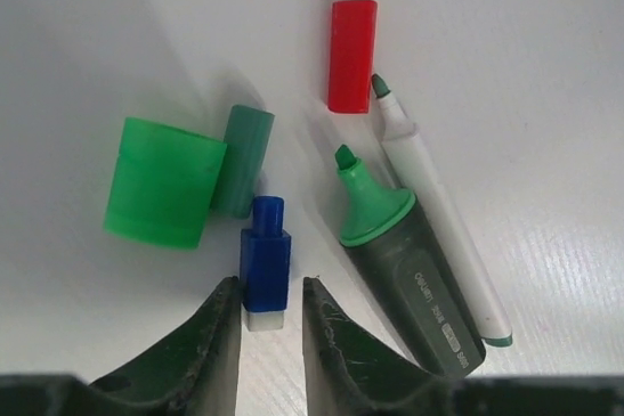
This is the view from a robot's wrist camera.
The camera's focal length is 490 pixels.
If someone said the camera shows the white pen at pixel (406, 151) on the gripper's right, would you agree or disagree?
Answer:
Agree.
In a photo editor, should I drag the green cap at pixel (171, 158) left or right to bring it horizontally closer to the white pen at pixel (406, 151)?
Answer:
Right.
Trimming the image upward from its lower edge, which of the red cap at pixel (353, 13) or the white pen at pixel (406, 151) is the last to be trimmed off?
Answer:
The red cap.
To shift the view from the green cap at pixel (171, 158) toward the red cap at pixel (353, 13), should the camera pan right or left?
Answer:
Right.
